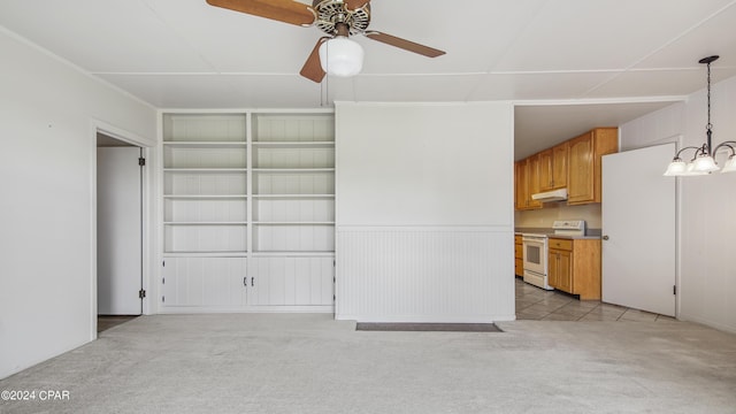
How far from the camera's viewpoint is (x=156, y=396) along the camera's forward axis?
205 cm

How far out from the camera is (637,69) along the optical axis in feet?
9.51

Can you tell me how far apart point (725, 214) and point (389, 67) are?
3.39 metres

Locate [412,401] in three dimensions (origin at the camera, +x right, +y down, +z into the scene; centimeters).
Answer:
(26, 113, 198)

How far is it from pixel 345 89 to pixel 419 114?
0.88 metres

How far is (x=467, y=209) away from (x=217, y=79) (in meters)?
2.77

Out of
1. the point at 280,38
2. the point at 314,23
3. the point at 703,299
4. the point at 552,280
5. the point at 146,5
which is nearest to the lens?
the point at 314,23

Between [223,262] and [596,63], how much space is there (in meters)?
4.13

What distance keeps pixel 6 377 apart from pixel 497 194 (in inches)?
166

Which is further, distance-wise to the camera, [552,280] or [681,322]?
[552,280]

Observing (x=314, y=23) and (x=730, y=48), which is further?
(x=730, y=48)

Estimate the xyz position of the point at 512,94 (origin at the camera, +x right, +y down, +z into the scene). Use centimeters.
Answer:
(147, -114, 349)

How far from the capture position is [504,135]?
368cm

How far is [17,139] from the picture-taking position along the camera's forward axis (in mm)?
2373

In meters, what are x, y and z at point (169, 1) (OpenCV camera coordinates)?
(-1.15, -1.19, 1.98)

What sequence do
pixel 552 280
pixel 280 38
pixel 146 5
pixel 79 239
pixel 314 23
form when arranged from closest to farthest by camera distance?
1. pixel 314 23
2. pixel 146 5
3. pixel 280 38
4. pixel 79 239
5. pixel 552 280

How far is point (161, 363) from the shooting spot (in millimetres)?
2500

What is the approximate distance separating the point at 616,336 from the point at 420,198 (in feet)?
7.19

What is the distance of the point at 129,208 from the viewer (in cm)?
384

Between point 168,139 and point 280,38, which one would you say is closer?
point 280,38

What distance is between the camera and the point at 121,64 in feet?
9.14

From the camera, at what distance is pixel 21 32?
7.61ft

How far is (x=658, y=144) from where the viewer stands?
3.91 m
